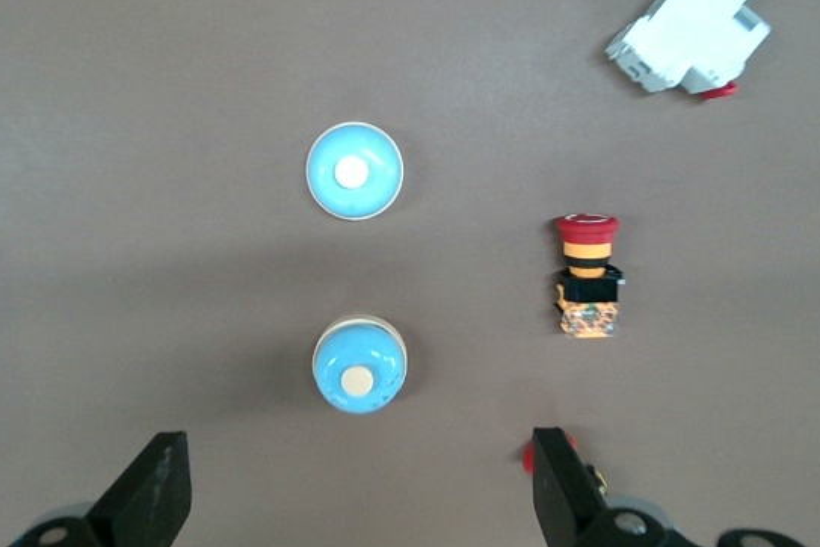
Q1. On screen, must the red emergency button move down or up to reach the white breaker?
A1. up

Q2. Does the red emergency button have to shift right or left so it's in the horizontal middle of the photo?
A2. left

Q3. Can you tell me which way the gripper should slide sideways to avoid the white breaker?
A3. left

